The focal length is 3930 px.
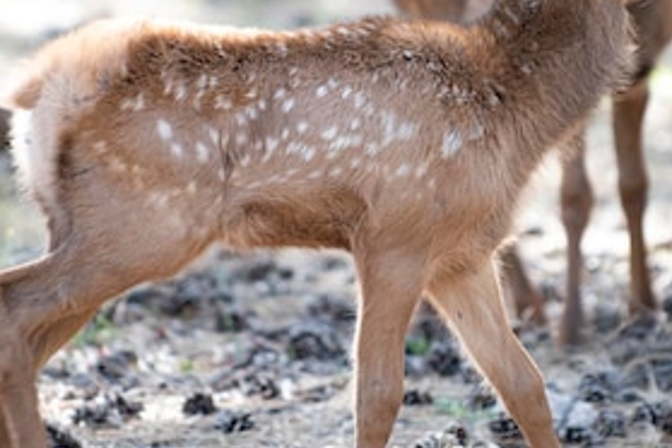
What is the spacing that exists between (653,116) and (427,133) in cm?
1427

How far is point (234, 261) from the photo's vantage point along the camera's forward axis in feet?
65.2

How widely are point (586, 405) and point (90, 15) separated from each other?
14.3m

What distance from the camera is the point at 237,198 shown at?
11928mm

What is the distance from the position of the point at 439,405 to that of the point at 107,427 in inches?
59.6

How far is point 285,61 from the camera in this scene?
12308mm

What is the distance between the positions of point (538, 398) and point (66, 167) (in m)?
1.69

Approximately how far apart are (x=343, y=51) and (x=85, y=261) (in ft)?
4.59

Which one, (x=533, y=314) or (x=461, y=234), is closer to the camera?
(x=461, y=234)

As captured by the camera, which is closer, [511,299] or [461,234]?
[461,234]

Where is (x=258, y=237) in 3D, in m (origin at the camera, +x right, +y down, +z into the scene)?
(-0.24, 0.04, 12.15)

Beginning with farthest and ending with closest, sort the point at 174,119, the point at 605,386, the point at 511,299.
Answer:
the point at 511,299
the point at 605,386
the point at 174,119

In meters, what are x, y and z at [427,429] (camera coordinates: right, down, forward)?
(0.35, 0.79, 15.03)

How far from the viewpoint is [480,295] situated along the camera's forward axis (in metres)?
12.6

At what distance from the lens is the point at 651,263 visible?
20.0 m

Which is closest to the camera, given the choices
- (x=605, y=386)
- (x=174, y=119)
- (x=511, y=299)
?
(x=174, y=119)

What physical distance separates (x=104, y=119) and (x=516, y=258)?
6.94 meters

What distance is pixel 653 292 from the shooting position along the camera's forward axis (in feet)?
60.6

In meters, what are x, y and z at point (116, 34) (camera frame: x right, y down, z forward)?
(-0.68, -0.59, 12.15)

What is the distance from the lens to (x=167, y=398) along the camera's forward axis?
15.6 meters

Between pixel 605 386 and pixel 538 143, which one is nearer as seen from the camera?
pixel 538 143

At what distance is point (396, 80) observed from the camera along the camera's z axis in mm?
12365

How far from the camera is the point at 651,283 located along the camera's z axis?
1839 centimetres
